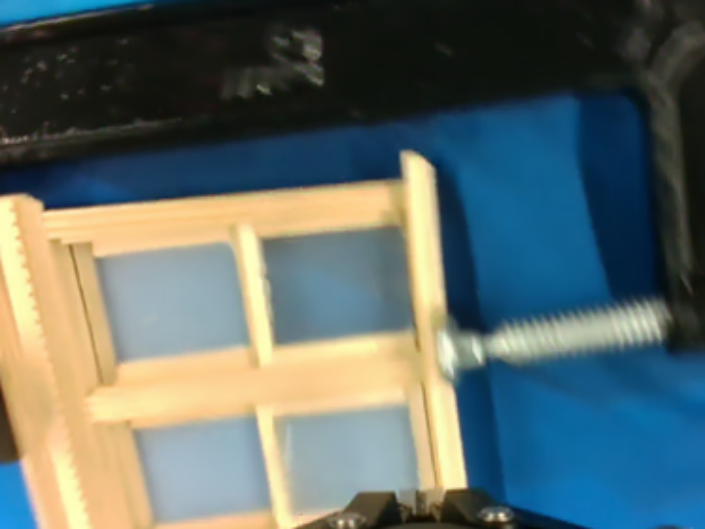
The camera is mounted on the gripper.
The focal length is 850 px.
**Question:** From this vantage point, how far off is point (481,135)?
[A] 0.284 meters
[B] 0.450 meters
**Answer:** [A] 0.284 meters

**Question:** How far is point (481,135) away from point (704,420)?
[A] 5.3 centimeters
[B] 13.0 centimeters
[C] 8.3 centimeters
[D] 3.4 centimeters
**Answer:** [B] 13.0 centimeters

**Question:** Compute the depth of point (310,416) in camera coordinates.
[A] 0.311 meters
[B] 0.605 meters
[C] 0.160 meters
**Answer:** [A] 0.311 meters

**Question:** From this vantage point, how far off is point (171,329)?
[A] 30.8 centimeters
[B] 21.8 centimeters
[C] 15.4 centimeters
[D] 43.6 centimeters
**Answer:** [A] 30.8 centimeters

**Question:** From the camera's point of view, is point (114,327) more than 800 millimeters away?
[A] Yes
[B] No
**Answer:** [B] No

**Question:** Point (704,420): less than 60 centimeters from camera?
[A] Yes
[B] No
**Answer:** [A] Yes

